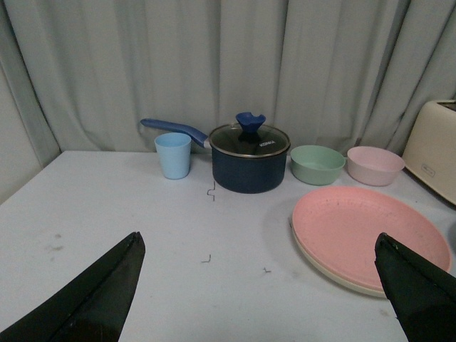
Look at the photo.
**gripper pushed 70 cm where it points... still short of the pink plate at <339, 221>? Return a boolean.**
False

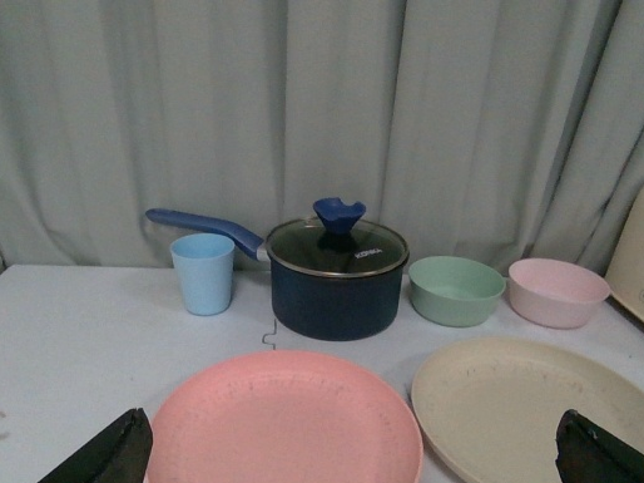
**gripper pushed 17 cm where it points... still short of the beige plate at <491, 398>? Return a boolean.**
True

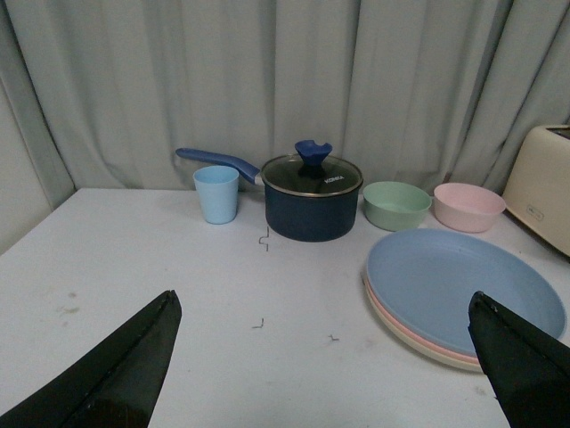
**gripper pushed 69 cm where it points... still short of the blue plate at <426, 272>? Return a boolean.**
False

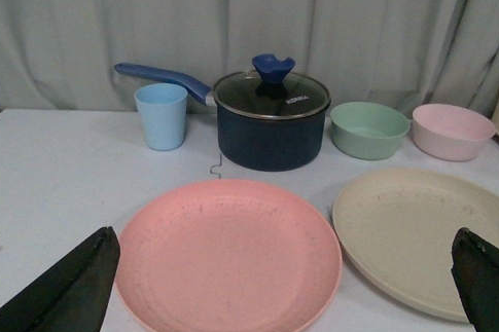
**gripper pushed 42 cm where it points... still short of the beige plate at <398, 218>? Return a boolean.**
False

